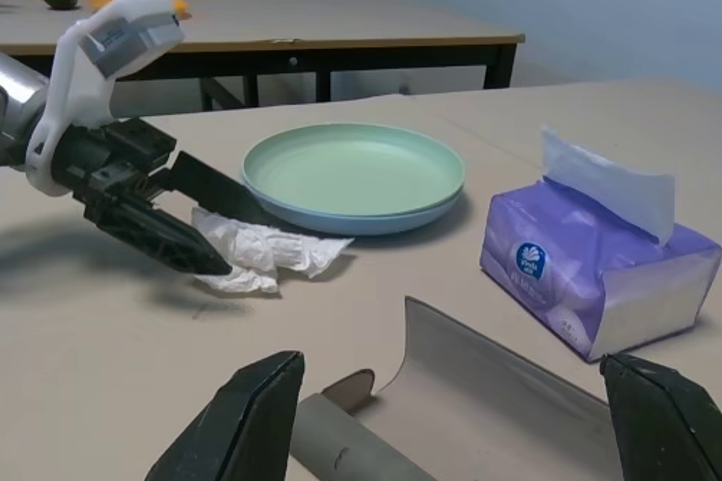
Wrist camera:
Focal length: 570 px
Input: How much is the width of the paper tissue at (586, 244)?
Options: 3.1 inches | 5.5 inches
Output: 5.5 inches
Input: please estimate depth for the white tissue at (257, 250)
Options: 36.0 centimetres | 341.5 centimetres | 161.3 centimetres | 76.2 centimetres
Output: 36.0 centimetres
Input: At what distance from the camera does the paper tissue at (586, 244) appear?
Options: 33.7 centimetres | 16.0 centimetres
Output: 33.7 centimetres
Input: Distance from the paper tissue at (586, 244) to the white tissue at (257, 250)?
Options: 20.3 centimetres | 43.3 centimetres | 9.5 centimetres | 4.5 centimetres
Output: 20.3 centimetres
